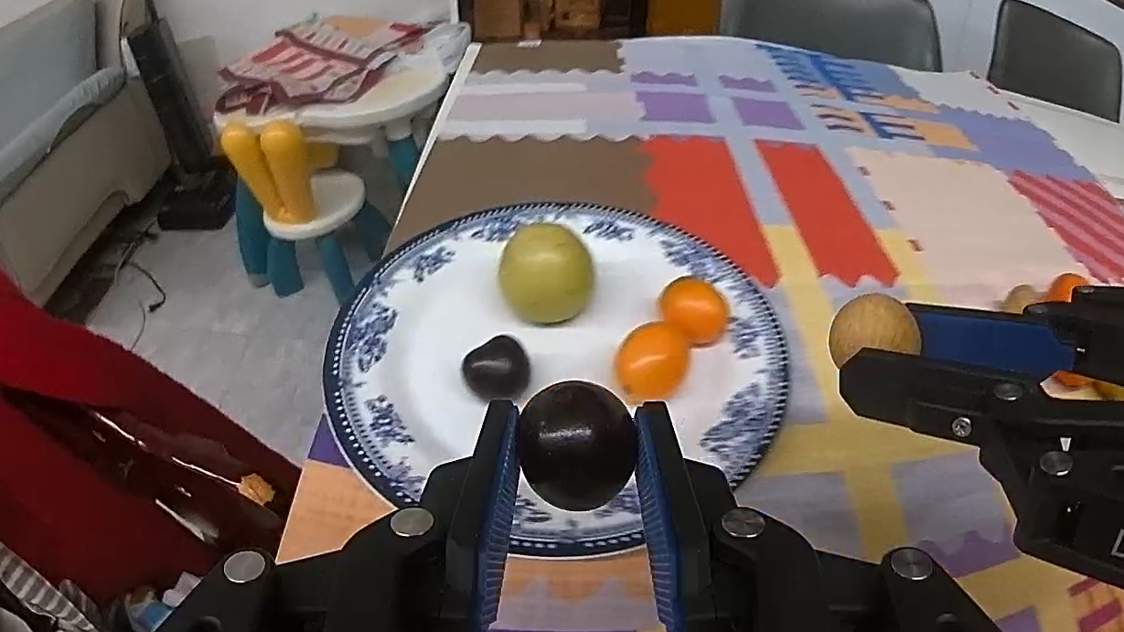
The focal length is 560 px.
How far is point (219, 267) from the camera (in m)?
1.419
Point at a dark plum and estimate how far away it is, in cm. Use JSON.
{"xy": [577, 444], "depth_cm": 11.4}
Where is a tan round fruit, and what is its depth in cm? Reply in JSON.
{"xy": [867, 328], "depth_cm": 13.2}
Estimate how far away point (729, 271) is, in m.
0.298
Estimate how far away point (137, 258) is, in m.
1.441
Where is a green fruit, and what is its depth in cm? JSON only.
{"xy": [545, 271], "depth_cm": 25.9}
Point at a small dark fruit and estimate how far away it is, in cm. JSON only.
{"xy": [496, 365], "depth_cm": 23.2}
